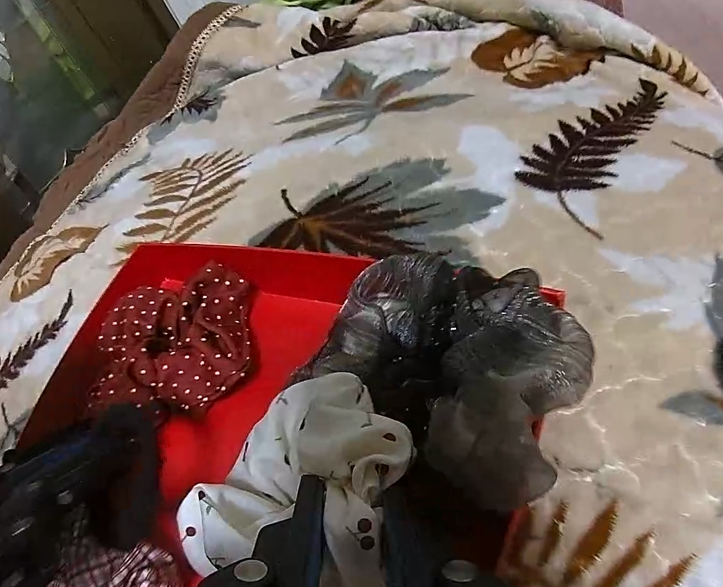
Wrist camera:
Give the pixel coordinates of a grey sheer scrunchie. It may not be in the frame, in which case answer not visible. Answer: (478,356)
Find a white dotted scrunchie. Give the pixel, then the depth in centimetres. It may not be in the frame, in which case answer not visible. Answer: (324,433), 11 cm
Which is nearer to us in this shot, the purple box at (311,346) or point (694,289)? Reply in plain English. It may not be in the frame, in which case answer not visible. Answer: not visible
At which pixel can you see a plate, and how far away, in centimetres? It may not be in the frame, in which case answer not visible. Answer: not visible
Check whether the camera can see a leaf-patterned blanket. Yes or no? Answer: yes
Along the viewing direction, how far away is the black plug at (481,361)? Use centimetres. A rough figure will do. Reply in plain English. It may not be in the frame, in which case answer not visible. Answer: not visible
